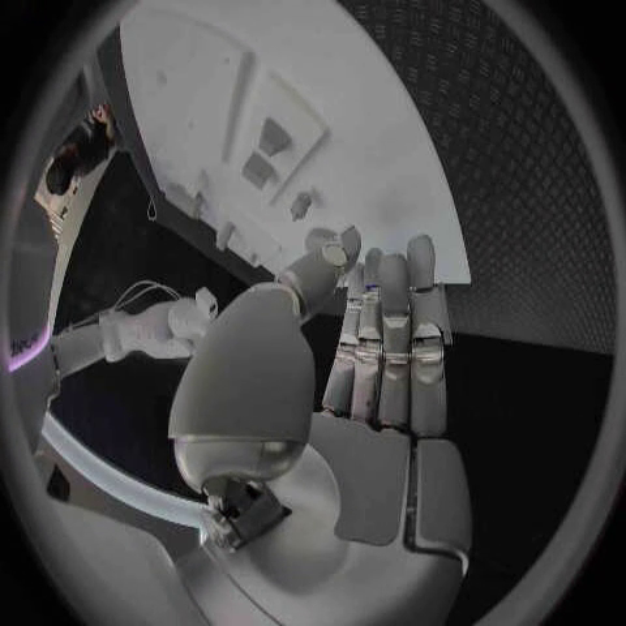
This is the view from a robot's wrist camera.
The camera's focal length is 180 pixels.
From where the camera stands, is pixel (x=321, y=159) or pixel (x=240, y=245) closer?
Pixel (x=321, y=159).
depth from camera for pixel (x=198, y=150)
138 millimetres.
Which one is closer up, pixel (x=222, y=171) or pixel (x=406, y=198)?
Pixel (x=406, y=198).
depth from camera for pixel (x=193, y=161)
152 millimetres.
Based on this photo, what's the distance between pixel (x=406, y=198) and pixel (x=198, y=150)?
213 millimetres.
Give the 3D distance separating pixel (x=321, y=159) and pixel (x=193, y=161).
163 millimetres.
